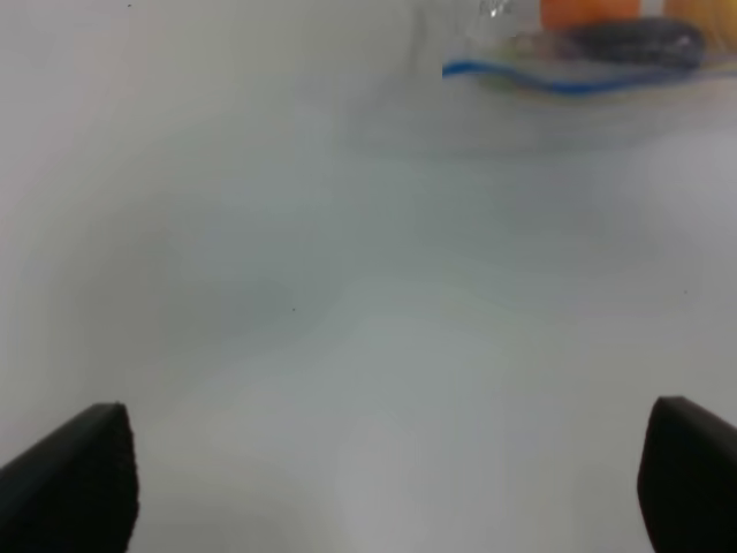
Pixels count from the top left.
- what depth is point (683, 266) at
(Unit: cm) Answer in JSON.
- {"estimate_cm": 36.3}
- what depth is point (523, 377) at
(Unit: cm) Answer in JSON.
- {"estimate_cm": 32.6}
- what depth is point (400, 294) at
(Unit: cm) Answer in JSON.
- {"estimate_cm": 34.1}
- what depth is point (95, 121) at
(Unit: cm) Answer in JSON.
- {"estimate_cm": 37.0}
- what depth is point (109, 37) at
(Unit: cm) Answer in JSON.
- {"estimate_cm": 40.1}
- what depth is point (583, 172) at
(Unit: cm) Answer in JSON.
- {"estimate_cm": 39.0}
